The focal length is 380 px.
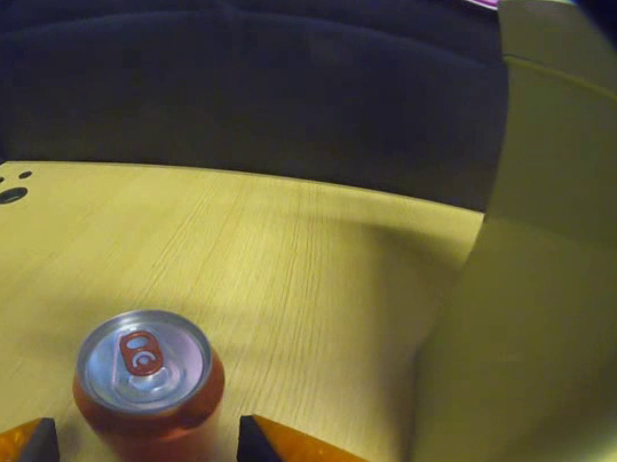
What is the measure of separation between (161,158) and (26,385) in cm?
38.9

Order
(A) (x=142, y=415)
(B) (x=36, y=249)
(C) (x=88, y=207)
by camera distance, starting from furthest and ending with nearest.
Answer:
(C) (x=88, y=207), (B) (x=36, y=249), (A) (x=142, y=415)

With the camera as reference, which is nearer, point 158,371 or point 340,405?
point 158,371

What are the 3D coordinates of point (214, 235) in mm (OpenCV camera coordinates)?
(-95, 5, 364)

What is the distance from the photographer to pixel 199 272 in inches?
12.24

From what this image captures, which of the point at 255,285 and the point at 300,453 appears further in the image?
the point at 255,285

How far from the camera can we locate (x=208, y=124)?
0.430 meters

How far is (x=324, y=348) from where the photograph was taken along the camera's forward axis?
26.2 centimetres

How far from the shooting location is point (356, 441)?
7.82 inches

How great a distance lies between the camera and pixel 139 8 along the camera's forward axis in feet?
0.995

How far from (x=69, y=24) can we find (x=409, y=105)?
39.8 centimetres

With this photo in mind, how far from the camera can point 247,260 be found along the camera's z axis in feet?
1.101

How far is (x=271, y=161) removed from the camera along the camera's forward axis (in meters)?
0.475

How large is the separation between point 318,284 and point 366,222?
13.5 cm

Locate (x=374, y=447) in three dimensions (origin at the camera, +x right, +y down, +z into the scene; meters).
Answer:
(0.059, 0.146, 0.197)

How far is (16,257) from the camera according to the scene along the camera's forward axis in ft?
0.941

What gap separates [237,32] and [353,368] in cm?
36.5

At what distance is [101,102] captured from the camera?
39.6 cm

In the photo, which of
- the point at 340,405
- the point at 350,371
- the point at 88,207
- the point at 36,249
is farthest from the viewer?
the point at 88,207

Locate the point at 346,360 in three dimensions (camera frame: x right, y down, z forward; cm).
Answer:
(3.4, 10.2, 25.5)

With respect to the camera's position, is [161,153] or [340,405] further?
[161,153]

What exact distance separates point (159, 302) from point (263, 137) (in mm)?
270

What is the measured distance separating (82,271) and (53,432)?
0.742ft
